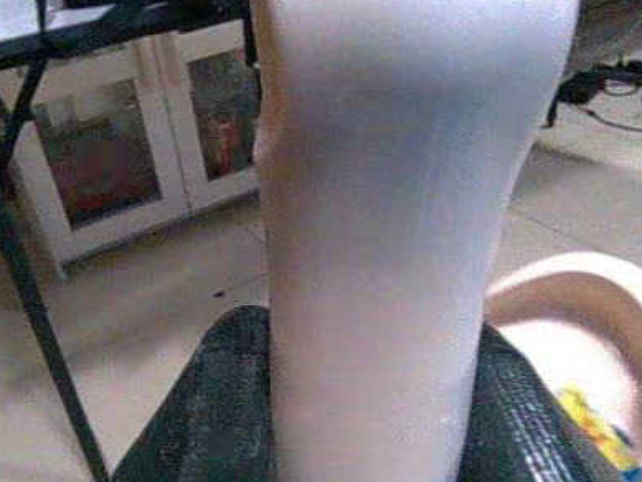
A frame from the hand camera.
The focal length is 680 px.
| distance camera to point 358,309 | 6cm |
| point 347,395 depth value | 6cm |
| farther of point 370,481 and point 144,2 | Point 144,2 |
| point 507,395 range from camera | 6cm |
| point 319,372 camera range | 6cm |
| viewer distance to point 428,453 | 6cm |
